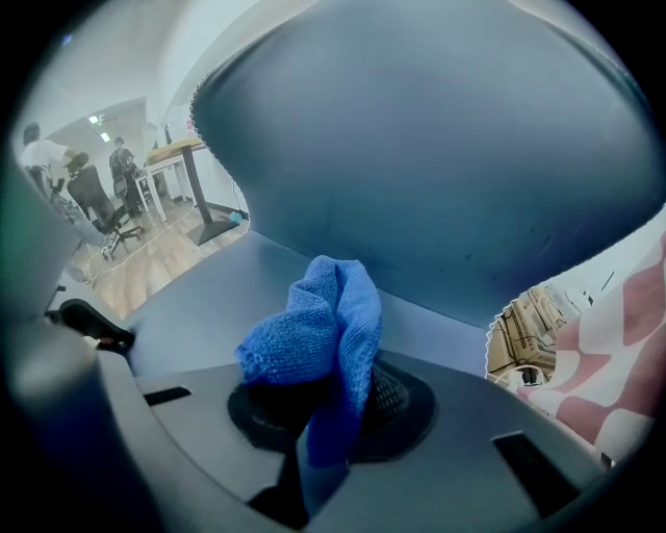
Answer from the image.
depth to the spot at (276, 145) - 13.6 centimeters
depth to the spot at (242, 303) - 15.0 centimeters
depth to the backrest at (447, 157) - 7.8 centimeters
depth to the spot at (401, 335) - 12.7 centimeters
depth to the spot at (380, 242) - 14.0 centimeters
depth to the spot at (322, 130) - 10.9 centimeters
